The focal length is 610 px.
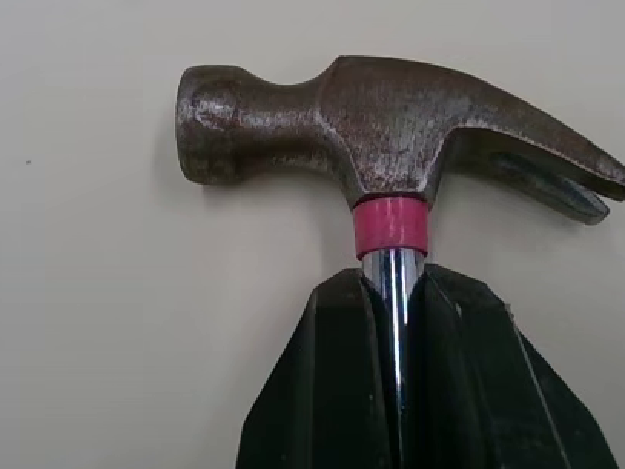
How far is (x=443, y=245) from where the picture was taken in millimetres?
111

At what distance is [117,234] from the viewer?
0.11 m

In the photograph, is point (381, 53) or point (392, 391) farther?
point (381, 53)

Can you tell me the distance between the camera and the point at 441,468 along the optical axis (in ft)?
0.24

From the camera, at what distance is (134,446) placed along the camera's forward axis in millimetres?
99

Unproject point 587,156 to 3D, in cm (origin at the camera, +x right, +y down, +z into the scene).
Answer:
(4.3, -1.2, 9.2)

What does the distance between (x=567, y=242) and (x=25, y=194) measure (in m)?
0.10

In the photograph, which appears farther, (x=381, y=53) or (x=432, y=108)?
(x=381, y=53)

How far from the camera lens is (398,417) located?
8.2cm

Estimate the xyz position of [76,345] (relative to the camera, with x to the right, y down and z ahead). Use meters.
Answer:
(-0.041, 0.019, 0.106)

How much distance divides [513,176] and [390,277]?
1.18 inches

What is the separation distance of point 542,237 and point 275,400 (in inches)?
2.51

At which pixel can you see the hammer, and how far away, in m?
(387, 136), 0.095 m

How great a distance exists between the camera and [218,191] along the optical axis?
11.6cm

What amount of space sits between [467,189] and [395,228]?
0.091 ft

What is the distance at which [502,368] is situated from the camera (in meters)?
0.07

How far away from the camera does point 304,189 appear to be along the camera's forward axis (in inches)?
4.52

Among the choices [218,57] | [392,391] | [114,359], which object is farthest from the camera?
[218,57]
